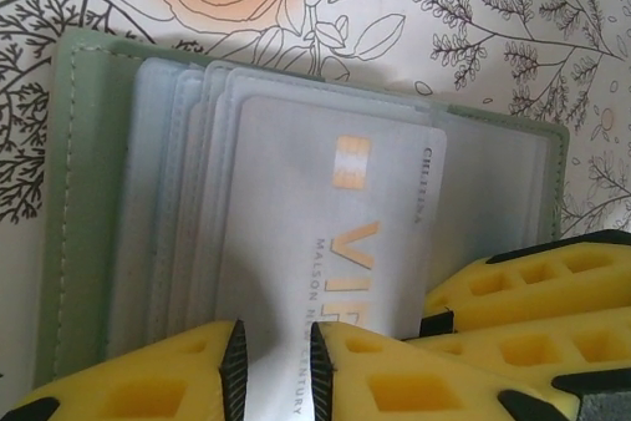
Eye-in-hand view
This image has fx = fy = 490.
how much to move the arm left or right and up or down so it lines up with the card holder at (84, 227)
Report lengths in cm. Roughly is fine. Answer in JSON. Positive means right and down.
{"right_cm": -4, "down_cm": -2}
